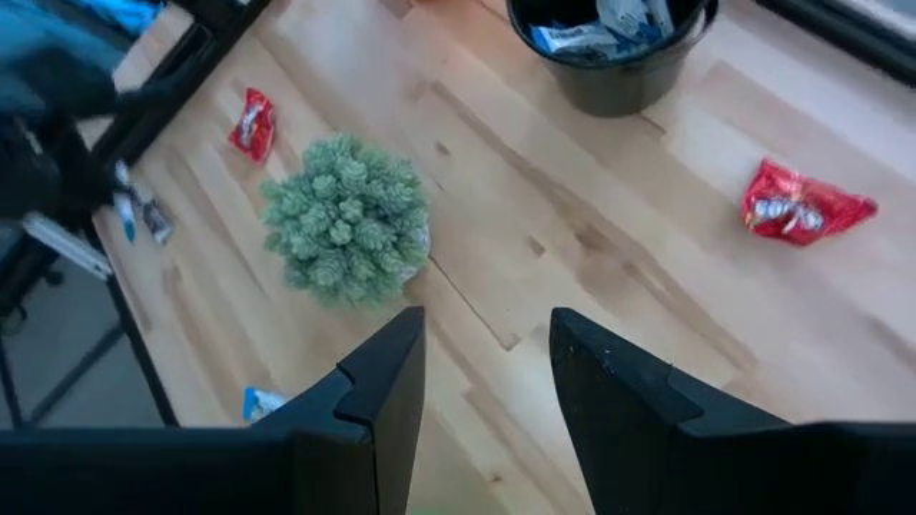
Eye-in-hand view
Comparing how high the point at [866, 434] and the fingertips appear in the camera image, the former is lower.
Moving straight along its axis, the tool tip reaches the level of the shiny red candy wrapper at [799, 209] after 23.0 cm.
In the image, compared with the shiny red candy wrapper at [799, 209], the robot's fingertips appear lower.
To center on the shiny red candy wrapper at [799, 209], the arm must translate right.
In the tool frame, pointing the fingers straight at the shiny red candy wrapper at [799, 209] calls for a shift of 23.9 cm to the right and 3.2 cm down.
